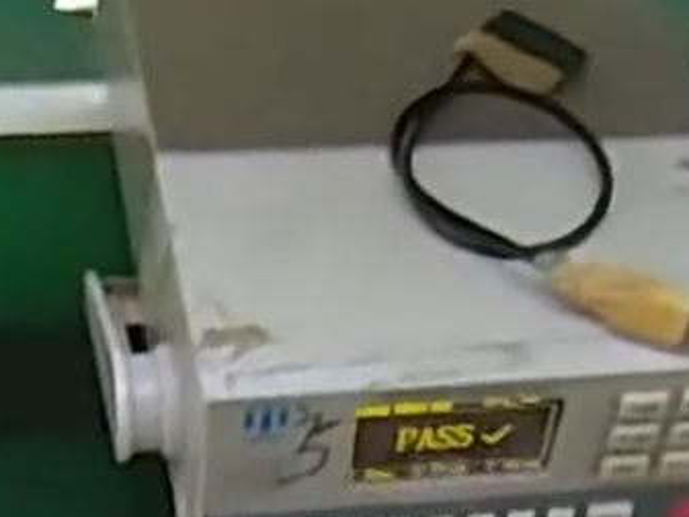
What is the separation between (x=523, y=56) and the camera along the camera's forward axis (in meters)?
0.56

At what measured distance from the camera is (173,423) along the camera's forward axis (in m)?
0.47

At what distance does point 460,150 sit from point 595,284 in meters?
0.08

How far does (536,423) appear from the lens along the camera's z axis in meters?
0.46

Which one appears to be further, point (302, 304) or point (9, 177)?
point (9, 177)

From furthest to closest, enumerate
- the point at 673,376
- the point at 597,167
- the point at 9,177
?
the point at 9,177 → the point at 597,167 → the point at 673,376

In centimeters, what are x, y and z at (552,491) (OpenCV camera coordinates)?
(6.4, 7.2, 47.5)

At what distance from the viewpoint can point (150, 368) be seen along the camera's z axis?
0.46 m

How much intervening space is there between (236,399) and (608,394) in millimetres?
113

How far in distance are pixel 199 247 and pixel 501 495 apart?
0.398 ft

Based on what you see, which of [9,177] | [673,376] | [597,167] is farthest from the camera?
[9,177]

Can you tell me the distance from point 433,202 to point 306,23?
0.21m

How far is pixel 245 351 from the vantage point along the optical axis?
435 millimetres

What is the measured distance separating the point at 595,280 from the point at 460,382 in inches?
2.06

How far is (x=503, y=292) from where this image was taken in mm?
460

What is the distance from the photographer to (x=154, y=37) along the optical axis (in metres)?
0.67

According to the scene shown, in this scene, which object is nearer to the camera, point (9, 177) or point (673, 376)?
point (673, 376)

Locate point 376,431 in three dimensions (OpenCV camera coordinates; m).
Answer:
(0.009, 0.051, 0.447)

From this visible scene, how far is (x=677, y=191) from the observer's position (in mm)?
517

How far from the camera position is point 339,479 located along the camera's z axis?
449mm

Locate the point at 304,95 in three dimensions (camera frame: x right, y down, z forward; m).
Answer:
(-0.018, -0.074, 0.678)

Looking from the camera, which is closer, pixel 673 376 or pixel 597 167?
pixel 673 376

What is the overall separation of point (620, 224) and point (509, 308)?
63 millimetres
